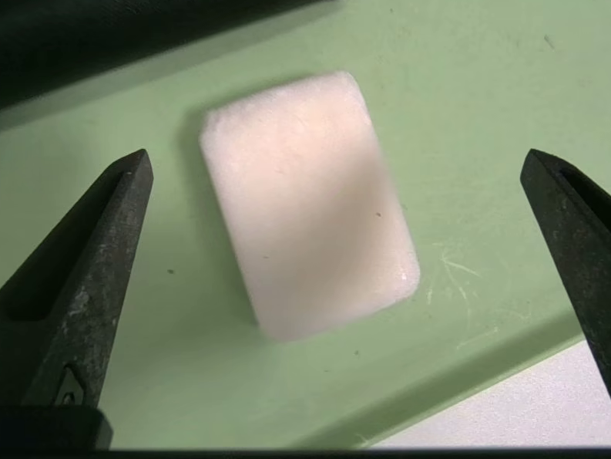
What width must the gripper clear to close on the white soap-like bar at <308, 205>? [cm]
About 5.9 cm across.
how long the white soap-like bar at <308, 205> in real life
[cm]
Probably 8.4 cm.
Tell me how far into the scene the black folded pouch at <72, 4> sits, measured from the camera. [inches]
6.3 in, roughly.
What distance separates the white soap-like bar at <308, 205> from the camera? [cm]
It's about 16.9 cm away.
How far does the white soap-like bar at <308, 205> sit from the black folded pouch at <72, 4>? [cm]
I get 10.1 cm.
